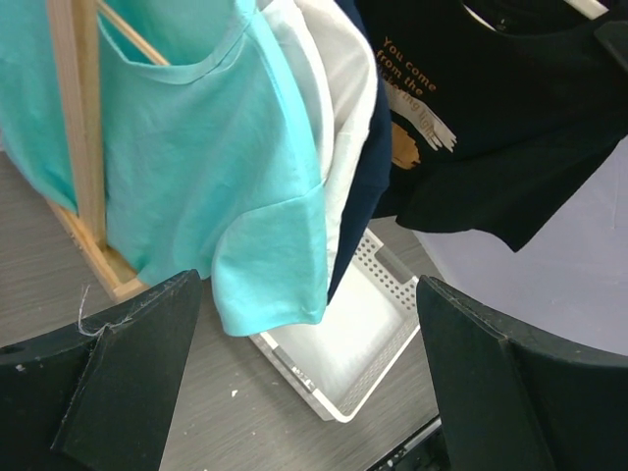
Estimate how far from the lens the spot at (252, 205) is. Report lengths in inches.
11.7 inches.
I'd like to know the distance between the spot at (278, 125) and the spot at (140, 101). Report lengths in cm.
My estimate is 14.8 centimeters.
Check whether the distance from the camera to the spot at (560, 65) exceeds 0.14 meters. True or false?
true
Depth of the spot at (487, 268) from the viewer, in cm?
It's 83.2 centimeters away.
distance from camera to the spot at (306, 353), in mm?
Its depth is about 639 millimeters.
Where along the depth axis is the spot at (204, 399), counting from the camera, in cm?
I'd say 54.9 centimeters.
